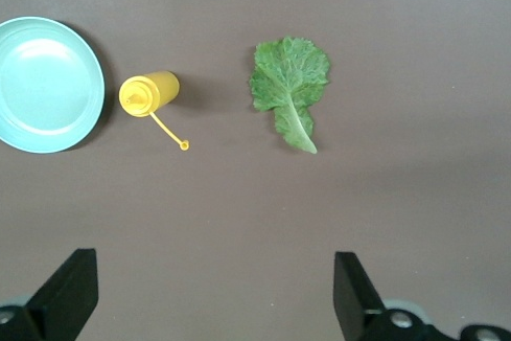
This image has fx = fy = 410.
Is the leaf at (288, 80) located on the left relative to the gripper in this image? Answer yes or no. No.
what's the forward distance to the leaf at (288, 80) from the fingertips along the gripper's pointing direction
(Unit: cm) 43.0 cm.
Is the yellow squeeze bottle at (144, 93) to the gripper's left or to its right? Left.
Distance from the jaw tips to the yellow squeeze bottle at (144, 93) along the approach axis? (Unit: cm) 30.2 cm.
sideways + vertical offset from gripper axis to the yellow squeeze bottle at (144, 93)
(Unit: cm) 10.1 cm left, 4.8 cm up.
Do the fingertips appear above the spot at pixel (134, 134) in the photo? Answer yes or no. No.
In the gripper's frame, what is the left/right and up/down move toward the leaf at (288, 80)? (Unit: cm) 7.7 cm right, 5.9 cm up.
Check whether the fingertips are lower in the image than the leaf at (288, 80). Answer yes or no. Yes.
